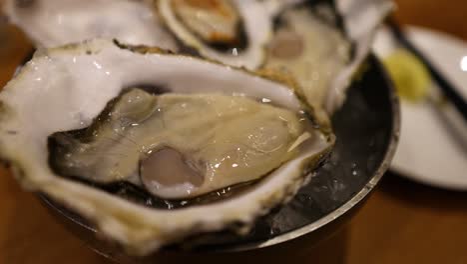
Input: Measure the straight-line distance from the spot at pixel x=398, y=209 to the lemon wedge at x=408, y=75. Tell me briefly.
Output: Around 116 mm, point to point.
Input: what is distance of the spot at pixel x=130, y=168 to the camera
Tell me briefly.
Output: Maybe 298 mm.
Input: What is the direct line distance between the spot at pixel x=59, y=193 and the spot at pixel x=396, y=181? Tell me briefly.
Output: Just about 215 mm.
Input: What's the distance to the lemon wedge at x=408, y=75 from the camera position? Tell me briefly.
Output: Its depth is about 491 mm.
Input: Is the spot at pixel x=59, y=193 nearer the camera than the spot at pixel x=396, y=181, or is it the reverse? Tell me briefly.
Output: That's the spot at pixel x=59, y=193.
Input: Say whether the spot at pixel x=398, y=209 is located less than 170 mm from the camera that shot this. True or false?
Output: False.
